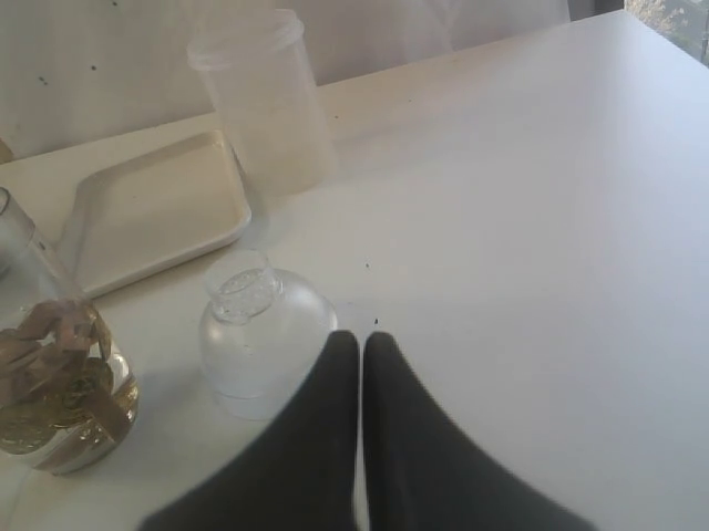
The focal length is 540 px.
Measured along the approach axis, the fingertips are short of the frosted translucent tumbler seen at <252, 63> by 36 cm.
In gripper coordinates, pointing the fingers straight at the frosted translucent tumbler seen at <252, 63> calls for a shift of 8 cm to the left and 5 cm up.
